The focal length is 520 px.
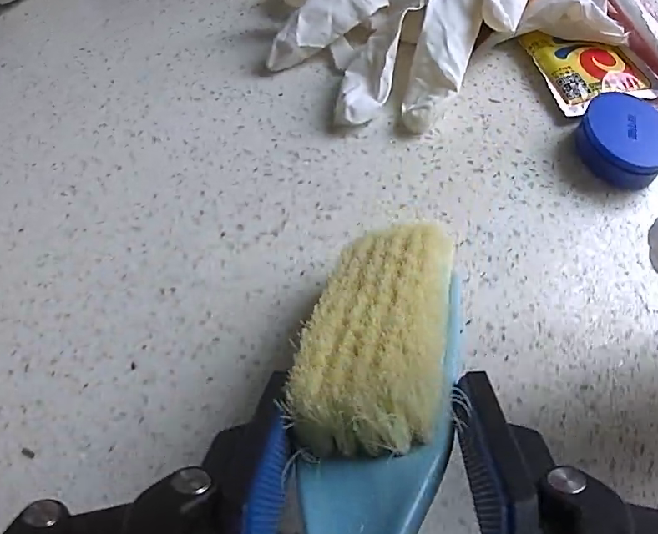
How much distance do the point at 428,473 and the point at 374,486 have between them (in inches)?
0.42

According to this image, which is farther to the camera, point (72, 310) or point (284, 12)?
point (284, 12)

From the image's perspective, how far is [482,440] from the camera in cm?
8.3

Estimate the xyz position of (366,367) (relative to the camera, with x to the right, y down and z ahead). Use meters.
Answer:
(0.008, 0.020, 0.101)

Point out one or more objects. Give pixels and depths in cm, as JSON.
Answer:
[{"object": "speckled worktop", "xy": [75, 208], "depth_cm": 20.0}]

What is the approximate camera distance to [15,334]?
0.579 ft

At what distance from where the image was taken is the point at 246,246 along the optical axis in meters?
0.187

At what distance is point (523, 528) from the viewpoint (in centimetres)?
6.3

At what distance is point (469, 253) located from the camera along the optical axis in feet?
0.589

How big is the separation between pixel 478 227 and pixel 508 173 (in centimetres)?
3.0

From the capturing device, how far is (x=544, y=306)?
6.65 inches

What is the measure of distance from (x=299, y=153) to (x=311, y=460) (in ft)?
0.445

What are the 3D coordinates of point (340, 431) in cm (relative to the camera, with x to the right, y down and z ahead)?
(0.2, 3.3, 9.7)

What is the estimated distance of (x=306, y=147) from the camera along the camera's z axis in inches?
8.08

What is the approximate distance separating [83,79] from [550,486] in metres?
0.271

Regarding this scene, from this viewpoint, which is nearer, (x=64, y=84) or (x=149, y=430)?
(x=149, y=430)

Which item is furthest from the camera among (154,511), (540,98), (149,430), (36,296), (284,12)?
(284,12)

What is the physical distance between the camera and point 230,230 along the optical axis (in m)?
0.190
